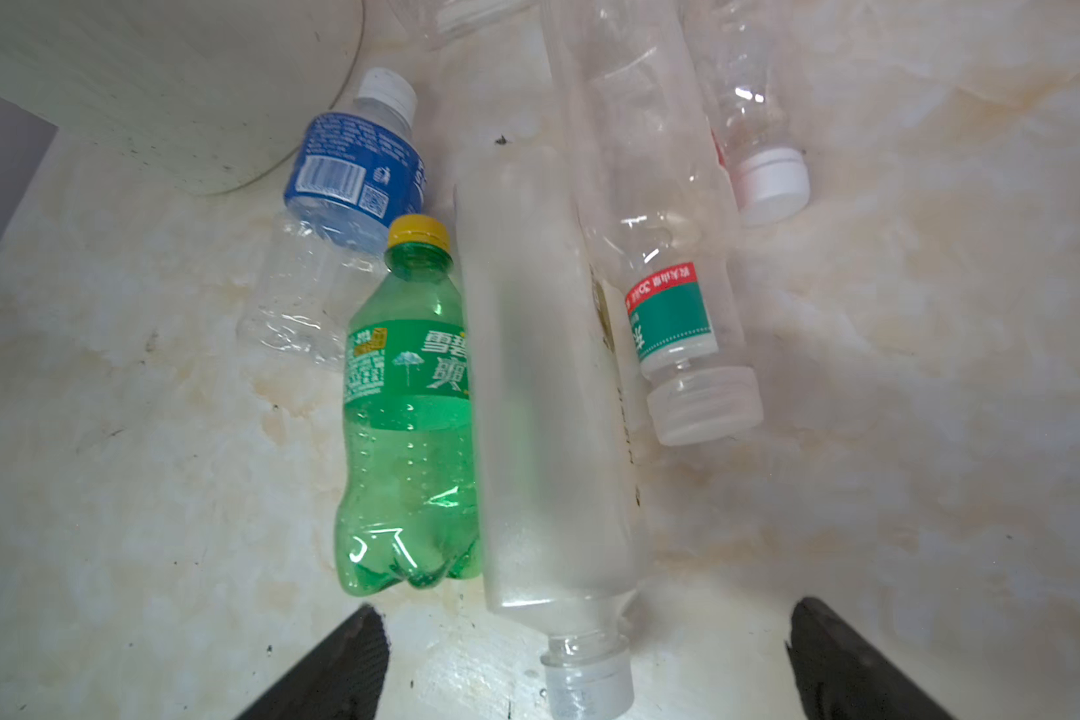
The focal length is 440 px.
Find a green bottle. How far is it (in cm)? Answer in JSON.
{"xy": [405, 528], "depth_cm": 16.5}
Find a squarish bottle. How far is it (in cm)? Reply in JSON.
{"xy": [650, 184], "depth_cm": 17.0}
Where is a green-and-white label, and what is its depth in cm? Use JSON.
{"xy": [405, 356], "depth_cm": 17.9}
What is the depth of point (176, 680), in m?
0.244
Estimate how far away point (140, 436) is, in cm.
30.1
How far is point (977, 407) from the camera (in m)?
0.167
